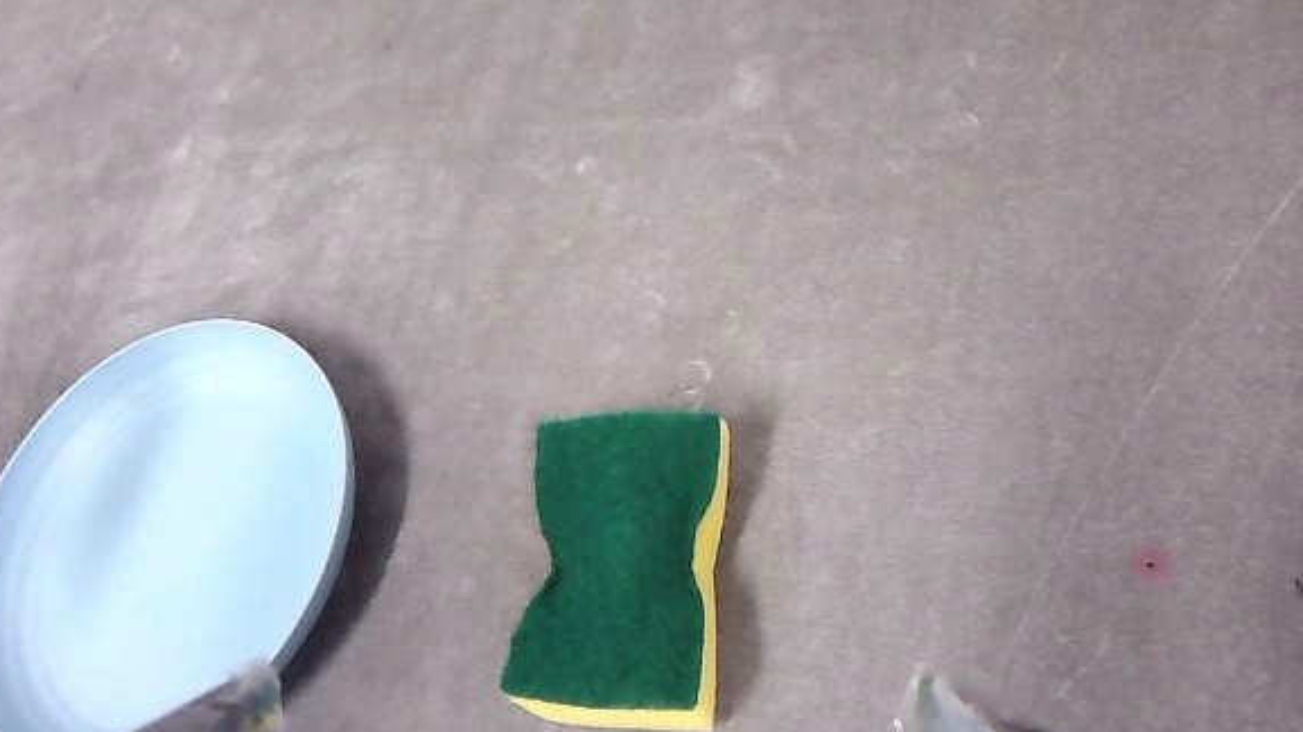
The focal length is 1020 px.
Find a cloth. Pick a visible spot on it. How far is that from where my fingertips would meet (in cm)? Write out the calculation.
Where the fingertips would meet: at (597, 695), depth ≈ 13.4 cm
Cloth: at (617, 570), depth ≈ 32.4 cm
Ahead = object depth - fingertip depth = 32.4 - 13.4 = 19.0 cm
Right of the fingertips ≈ 0.6 cm
Down from the fingertips ≈ -0.3 cm
Straight-line distance = sqrt(ahead^2 + right^2 + down^2) = sqrt(19.0^2 + 0.6^2 + (-0.3)^2) = 19.0 cm
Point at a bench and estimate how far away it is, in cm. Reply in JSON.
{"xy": [877, 231], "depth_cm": 36.8}
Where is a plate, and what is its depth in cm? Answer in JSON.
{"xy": [152, 536], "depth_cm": 44.0}
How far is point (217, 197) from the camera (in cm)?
52.0
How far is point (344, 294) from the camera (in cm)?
46.0
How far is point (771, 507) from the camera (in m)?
0.345
